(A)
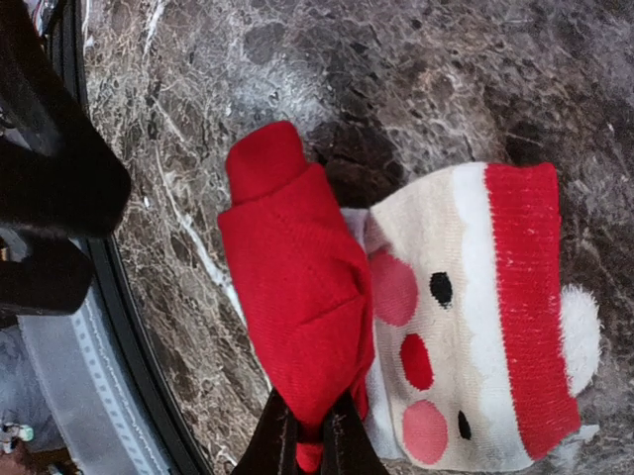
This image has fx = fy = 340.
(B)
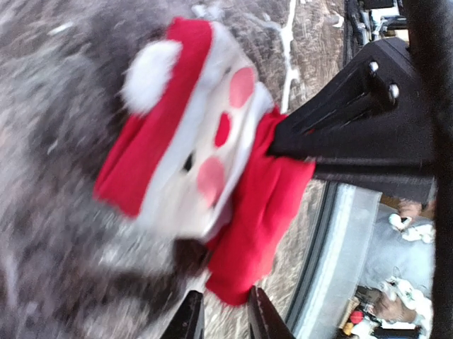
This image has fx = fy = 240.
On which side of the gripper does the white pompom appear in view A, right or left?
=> Right
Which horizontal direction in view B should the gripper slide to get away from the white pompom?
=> Right
